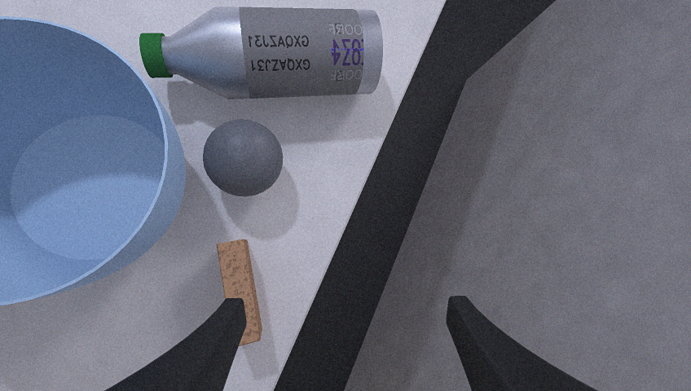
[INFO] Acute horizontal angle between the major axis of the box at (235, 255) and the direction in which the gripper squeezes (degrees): 79
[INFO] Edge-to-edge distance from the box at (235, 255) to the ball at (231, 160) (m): 0.031
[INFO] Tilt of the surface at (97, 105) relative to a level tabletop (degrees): 64
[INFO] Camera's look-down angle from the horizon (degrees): 75
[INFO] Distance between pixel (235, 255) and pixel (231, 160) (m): 0.065
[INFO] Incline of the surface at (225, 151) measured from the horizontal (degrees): 22
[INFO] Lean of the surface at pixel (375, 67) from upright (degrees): 41
